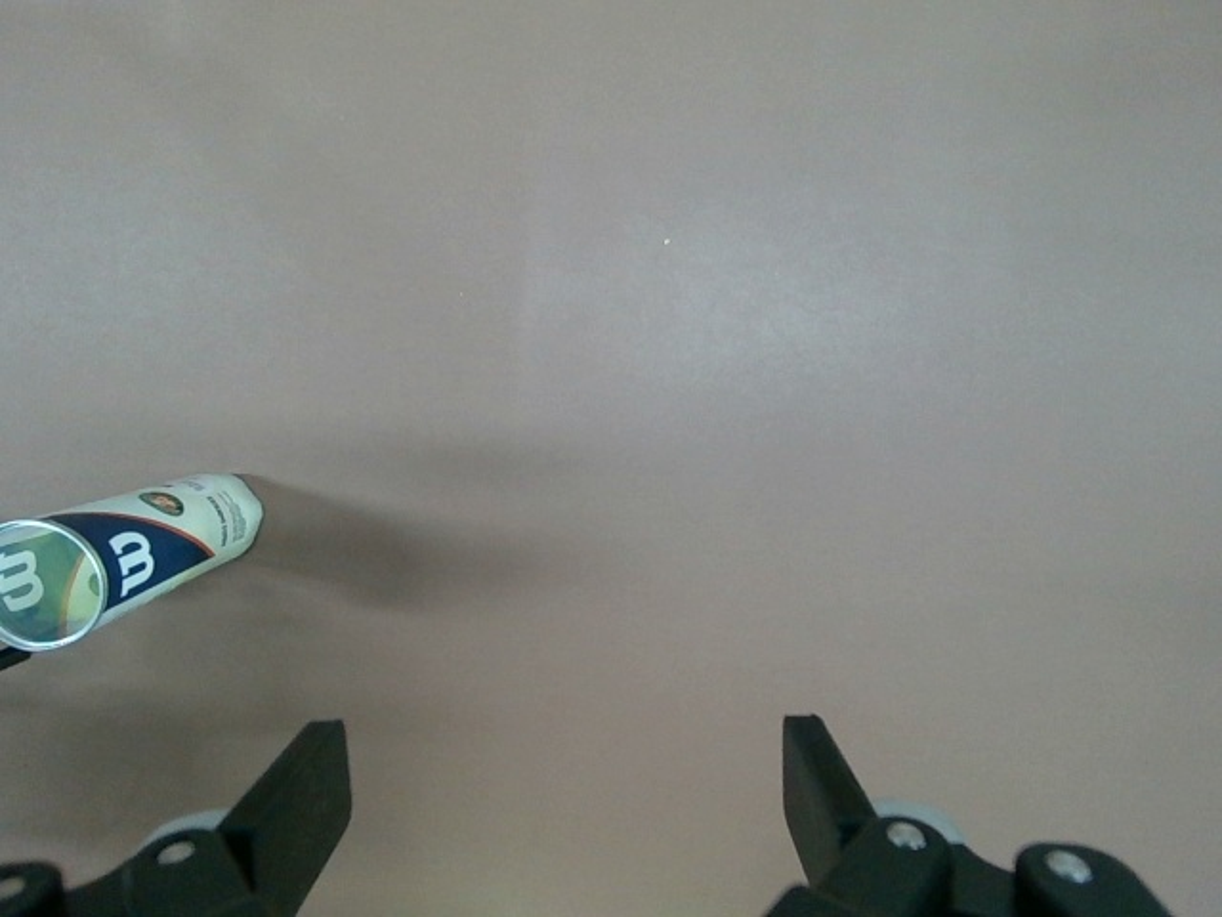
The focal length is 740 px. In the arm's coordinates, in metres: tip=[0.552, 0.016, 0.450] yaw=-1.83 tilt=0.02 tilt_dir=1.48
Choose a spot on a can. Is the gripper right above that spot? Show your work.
Can: pixel (83, 564)
Where the gripper would land: (606, 469)
Offset right in the image ≈ -0.311 m
Offset up in the image ≈ -0.032 m
Image right, in the arm's axes = (cos(yaw), sin(yaw)) = (cos(-1.83), sin(-1.83)) = (-0.256, -0.967)
Image up, in the arm's axes = (-sin(yaw), cos(yaw)) = (0.967, -0.256)
Move = offset right * image right + offset up * image up = -0.311 * (-0.256, -0.967) + (-0.032) * (0.967, -0.256) = (0.049, 0.309) m
Target = tip + move = (0.552, 0.016) + (0.049, 0.309) = (0.601, 0.325) m
Length of the move = sqrt(0.049^2 + 0.309^2) = 0.313 m
Lined up (within 0.02 m)? 0.313 >= 0.02, so no
